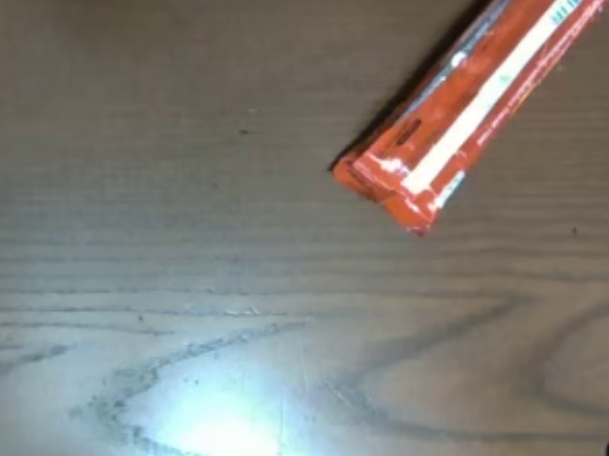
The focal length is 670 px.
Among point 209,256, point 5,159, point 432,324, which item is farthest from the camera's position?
point 432,324

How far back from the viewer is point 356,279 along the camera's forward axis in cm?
31.7

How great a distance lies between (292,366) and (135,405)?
7.3cm

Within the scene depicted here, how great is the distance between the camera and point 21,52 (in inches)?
10.56

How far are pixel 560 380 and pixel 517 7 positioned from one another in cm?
18.9

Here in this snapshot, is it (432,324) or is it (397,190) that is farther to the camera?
(432,324)

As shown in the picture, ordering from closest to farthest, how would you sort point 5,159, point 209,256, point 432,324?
point 5,159
point 209,256
point 432,324

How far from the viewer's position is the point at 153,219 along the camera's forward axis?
29.1cm

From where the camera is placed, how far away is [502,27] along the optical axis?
29.4 cm

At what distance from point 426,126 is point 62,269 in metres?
0.17

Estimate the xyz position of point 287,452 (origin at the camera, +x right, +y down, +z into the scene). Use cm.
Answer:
(-0.8, 10.7, 32.3)

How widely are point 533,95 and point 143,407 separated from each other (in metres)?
0.23

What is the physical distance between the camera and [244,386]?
0.31 metres

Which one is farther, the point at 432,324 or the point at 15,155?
the point at 432,324

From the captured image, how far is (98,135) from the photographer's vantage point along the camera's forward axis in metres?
0.28

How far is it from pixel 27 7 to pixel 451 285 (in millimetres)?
227

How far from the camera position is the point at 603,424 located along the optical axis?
361 millimetres

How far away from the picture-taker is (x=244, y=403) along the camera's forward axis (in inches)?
12.38

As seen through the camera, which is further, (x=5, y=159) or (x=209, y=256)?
(x=209, y=256)

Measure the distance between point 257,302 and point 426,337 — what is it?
86 millimetres

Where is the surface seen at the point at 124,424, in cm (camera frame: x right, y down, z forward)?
(-8.1, 8.8, 30.3)

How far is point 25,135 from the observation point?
0.27 m

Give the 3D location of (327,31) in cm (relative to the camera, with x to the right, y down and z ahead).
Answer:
(1.0, -8.7, 29.5)
